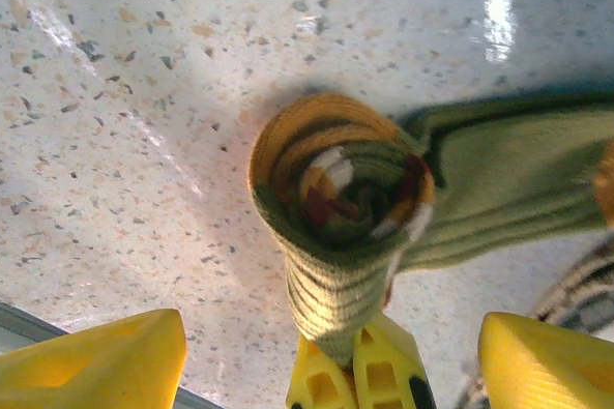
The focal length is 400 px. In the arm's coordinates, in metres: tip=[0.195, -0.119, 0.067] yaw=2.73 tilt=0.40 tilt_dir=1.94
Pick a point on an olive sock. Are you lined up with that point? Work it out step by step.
Olive sock: at (341, 197)
Going straight down, the gripper lands at: (305, 252)
Gap right in the picture ≈ 0.016 m
Gap up in the picture ≈ 0.001 m
Picture right, in the arm's axes = (cos(yaw), sin(yaw)) = (cos(2.73), sin(2.73)) = (-0.916, 0.400)
Picture up, in the arm's axes = (-sin(yaw), cos(yaw)) = (-0.400, -0.916)
Move = gap right × picture right + gap up × picture up = 0.016 × (-0.916, 0.400) + 0.001 × (-0.400, -0.916) = (-0.015, 0.005) m
New position = tip + move = (0.195, -0.119) + (-0.015, 0.005) = (0.180, -0.114) m
Length of the move = √((-0.015)² + 0.005²) = 0.016 m
Lined up (within 0.02 m)? 0.016 < 0.02, so yes
